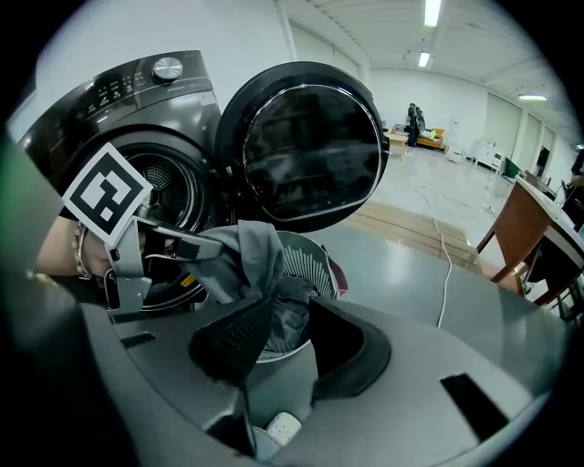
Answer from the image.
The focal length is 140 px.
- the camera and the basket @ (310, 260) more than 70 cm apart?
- No.
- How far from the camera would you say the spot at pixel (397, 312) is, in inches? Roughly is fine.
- About 15 in.
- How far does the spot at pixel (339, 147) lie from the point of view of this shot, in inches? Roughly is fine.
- About 11 in.
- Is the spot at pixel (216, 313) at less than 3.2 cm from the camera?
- No.
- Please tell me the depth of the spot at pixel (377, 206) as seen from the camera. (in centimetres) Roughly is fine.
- About 109 cm.
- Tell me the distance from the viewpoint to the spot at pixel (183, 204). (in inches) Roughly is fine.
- About 25 in.
